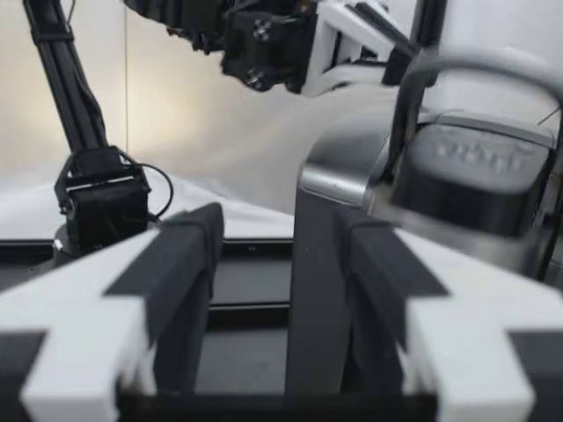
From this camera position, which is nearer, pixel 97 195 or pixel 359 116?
pixel 359 116

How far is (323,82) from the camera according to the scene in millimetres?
366

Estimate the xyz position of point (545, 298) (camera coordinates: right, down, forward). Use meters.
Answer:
(0.034, 0.010, 0.070)

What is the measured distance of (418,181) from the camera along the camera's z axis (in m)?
0.292

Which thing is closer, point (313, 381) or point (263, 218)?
point (313, 381)

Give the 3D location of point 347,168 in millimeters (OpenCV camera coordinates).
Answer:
(49, -36, 397)

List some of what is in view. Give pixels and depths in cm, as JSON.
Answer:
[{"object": "machine", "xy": [457, 176], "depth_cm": 27.9}]

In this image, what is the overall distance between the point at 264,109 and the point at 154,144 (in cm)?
22.2

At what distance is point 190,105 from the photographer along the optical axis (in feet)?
3.217

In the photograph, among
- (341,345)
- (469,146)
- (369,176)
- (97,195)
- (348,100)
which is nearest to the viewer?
(469,146)

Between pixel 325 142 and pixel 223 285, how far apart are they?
0.389m

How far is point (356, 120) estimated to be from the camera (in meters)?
0.444

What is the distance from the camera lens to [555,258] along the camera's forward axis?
13.59 inches

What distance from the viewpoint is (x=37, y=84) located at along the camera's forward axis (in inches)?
34.84

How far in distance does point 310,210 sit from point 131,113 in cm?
68.8

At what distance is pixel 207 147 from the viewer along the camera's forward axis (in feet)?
3.315

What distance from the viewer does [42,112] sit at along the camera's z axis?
0.902 meters

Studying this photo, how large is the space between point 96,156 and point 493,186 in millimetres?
458
